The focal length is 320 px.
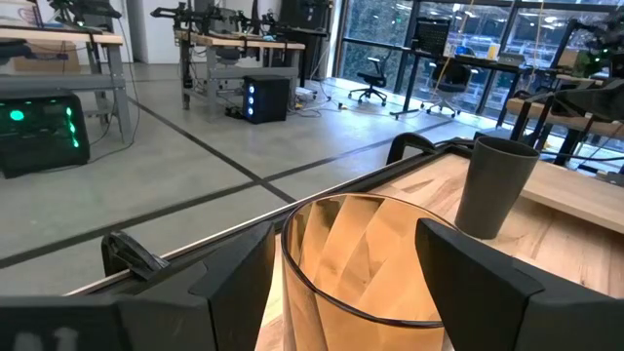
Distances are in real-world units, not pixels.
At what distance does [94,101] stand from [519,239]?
3.279 meters

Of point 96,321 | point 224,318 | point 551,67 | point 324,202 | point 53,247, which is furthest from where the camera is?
point 551,67

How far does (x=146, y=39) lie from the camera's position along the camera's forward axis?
4.902m

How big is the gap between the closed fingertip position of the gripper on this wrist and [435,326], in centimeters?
4.0

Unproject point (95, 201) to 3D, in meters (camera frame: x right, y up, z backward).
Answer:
(-1.337, -0.135, -1.900)

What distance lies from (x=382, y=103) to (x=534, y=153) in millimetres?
5077

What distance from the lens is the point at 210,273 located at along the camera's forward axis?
6.8 centimetres

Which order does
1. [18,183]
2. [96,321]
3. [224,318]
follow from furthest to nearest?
[18,183] → [224,318] → [96,321]

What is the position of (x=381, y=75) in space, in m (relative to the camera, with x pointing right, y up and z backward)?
(1.116, 1.736, -5.287)

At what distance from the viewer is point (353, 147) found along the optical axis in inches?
128.59

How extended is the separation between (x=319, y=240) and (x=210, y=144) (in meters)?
2.932

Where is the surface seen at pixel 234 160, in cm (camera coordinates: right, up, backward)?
(-67.7, 15.7, -265.3)

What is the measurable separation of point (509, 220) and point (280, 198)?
69.61 inches

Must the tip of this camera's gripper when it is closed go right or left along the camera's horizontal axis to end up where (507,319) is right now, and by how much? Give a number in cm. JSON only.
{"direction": "right", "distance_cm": 2.8}

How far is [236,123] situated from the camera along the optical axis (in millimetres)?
3559

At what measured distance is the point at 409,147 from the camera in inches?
30.01

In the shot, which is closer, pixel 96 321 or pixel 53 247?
pixel 96 321

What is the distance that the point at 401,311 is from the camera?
6.09 inches

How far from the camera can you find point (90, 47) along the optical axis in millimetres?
2275

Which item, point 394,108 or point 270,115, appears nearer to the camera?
point 270,115

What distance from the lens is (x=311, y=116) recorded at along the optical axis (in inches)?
163.81

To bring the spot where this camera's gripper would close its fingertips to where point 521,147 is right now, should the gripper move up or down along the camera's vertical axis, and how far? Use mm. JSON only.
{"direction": "up", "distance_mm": 63}

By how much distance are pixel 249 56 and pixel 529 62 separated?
3.396 meters

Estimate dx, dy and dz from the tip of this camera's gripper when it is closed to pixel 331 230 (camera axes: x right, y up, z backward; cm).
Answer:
(-0.2, -0.8, -5.9)

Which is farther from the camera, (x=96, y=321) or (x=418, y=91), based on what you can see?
(x=418, y=91)

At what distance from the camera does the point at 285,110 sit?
377.9cm

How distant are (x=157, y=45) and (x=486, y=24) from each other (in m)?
4.893
